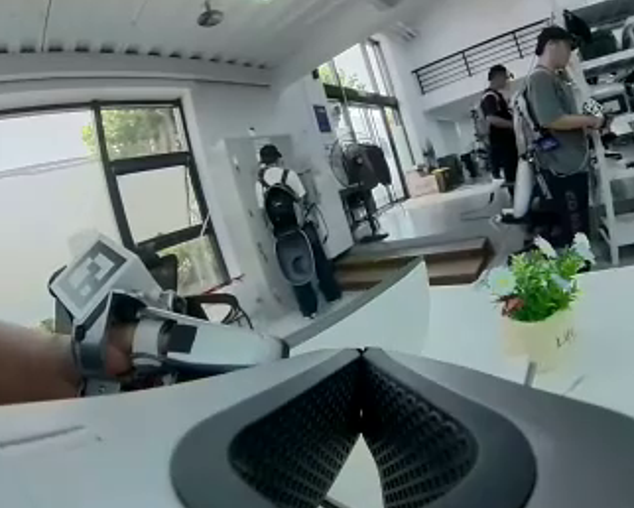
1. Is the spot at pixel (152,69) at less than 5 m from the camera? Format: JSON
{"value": true}
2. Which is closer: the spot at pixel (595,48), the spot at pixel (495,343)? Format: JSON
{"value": "spot at pixel (495,343)"}
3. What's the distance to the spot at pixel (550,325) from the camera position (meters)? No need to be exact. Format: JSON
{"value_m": 0.3}
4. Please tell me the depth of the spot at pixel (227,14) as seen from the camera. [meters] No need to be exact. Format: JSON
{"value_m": 2.2}
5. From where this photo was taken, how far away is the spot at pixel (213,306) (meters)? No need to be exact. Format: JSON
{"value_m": 2.2}
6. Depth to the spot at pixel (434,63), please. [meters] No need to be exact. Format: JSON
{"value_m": 4.8}
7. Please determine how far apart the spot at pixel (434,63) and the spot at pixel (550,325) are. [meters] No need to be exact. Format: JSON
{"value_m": 6.3}
